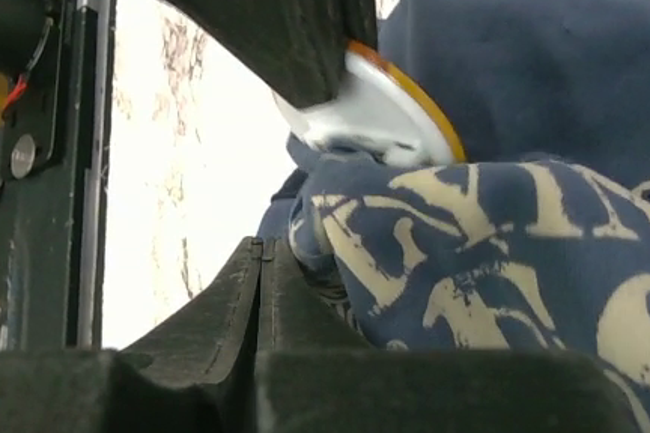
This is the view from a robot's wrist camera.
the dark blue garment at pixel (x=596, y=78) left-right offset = Right: 6.4 centimetres.
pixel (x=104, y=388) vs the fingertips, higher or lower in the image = Lower.
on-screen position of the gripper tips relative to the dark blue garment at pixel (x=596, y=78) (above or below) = Below.
